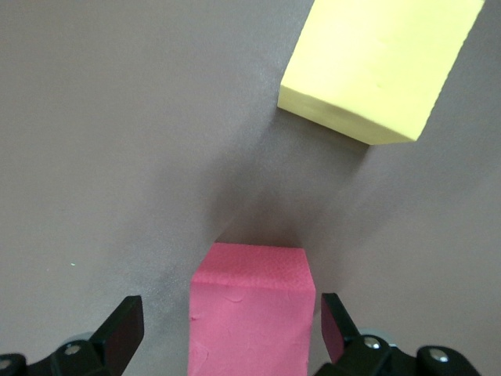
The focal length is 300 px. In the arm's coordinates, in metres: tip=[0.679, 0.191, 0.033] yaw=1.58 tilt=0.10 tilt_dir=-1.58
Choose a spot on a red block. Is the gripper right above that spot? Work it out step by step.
Red block: at (251, 309)
Where the gripper would land: (232, 299)
Offset right in the picture ≈ 0.012 m
Offset up in the picture ≈ 0.005 m, after correcting for the viewing angle (in raw pixels, the point is below the landing spot)
Picture right, in the arm's axes = (cos(yaw), sin(yaw)) = (cos(1.58), sin(1.58)) = (-0.009, 1.000)
Picture up, in the arm's axes = (-sin(yaw), cos(yaw)) = (-1.000, -0.009)
Move = offset right × picture right + offset up × picture up = 0.012 × (-0.009, 1.000) + 0.005 × (-1.000, -0.009) = (-0.005, 0.012) m
Target = tip + move = (0.679, 0.191) + (-0.005, 0.012) = (0.674, 0.203) m
Length of the move = √((-0.005)² + 0.012²) = 0.013 m
Lined up (within 0.02 m)? 0.013 < 0.02, so yes
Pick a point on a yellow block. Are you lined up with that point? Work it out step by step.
Yellow block: at (384, 63)
Where the gripper would land: (232, 299)
Offset right in the picture ≈ 0.067 m
Offset up in the picture ≈ 0.114 m
Picture right, in the arm's axes = (cos(yaw), sin(yaw)) = (cos(1.58), sin(1.58)) = (-0.009, 1.000)
Picture up, in the arm's axes = (-sin(yaw), cos(yaw)) = (-1.000, -0.009)
Move = offset right × picture right + offset up × picture up = 0.067 × (-0.009, 1.000) + 0.114 × (-1.000, -0.009) = (-0.115, 0.066) m
Target = tip + move = (0.679, 0.191) + (-0.115, 0.066) = (0.564, 0.257) m
Length of the move = √((-0.115)² + 0.066²) = 0.133 m
Lined up (within 0.02 m)? 0.133 ≥ 0.02, so no
